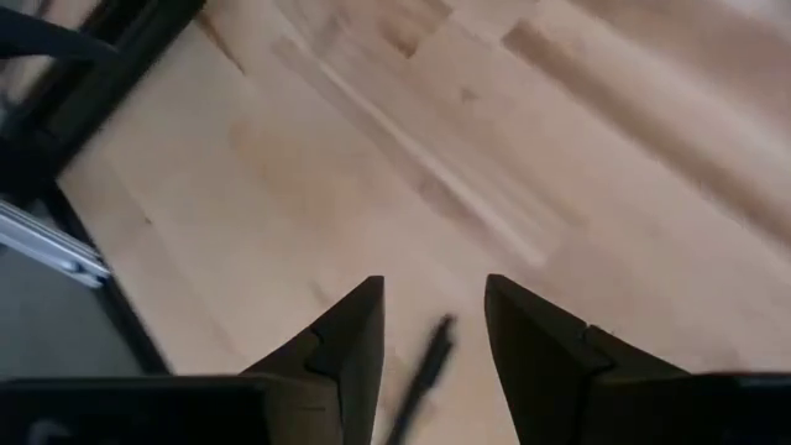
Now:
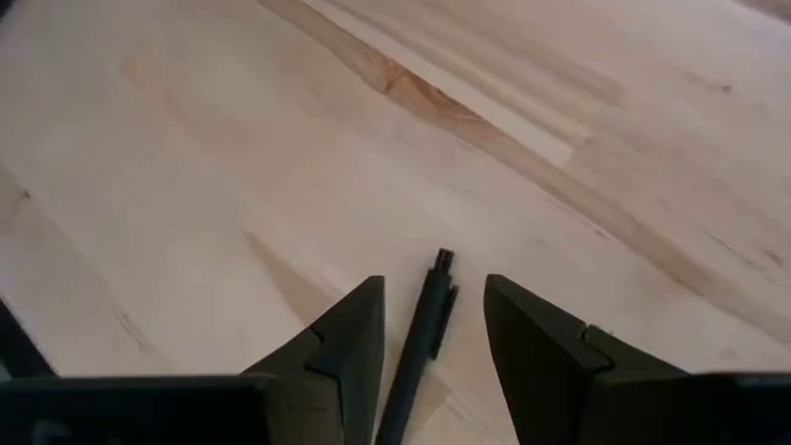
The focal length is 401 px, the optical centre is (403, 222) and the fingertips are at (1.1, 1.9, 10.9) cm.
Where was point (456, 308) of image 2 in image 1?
[454, 355]
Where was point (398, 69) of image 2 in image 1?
[432, 177]
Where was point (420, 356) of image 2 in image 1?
[423, 387]
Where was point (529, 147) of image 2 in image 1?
[516, 249]
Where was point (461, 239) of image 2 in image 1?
[461, 307]
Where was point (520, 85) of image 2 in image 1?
[515, 202]
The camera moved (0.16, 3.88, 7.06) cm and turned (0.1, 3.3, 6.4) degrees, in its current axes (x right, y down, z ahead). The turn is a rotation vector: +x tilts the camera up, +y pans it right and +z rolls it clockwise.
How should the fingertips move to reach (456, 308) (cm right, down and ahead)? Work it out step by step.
In image 1: (454, 355)
Lens distortion: small
With the camera's turn undone = (454, 355) rotated by (-0.1, -3.3, -6.4) degrees = (445, 350)
Parallax in y = 350 − 308 = 42 px
Pixels from centre = 350 − 222 = 128 px
Depth = (focal length × move down − pixels from centre × move ahead) ÷ parallax = (401 × 3.88 − 128 × 7.06) ÷ 42 = (1555.88 − 903.68) ÷ 42 = 652.2 ÷ 42 = 15.5 cm
Right of the camera = (x − centre x) × depth ÷ focal length = (456 − 403) × 15.5 ÷ 401 = 2.0 cm
Down from the camera = (y − centre y) × depth ÷ focal length = (308 − 222) × 15.5 ÷ 401 = 3.3 cm
From the fingertips = (right, down, depth) − fingertips = (2.0, 3.3, 15.5) − (1.1, 1.9, 10.9) = (0.9, 1.4, 4.6) cm
If I closed now, would that point be between the fingertips? no
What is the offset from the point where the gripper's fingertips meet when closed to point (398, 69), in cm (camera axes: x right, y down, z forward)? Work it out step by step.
In image 1: (432, 177)
Lens distortion: small
With the camera's turn undone = (432, 177) rotated by (-0.1, -3.3, -6.4) degrees = (404, 176)
Parallax in y = 176 − 69 = 107 px
Pixels from centre = 176 − 222 = -46 px
Depth = (focal length × move down − pixels from centre × move ahead) ÷ parallax = (401 × 3.88 − (-46) × 7.06) ÷ 107 = (1555.88 − (-324.76)) ÷ 107 = 1880.64 ÷ 107 = 17.6 cm
Right of the camera = (x − centre x) × depth ÷ focal length = (398 − 403) × 17.6 ÷ 401 = -0.2 cm
Down from the camera = (y − centre y) × depth ÷ focal length = (69 − 222) × 17.6 ÷ 401 = -6.7 cm
From the fingertips = (right, down, depth) − fingertips = (-0.2, -6.7, 17.6) − (1.1, 1.9, 10.9) = (-1.3, -8.6, 6.7) cm
If I closed now, would that point be between the fingertips? no
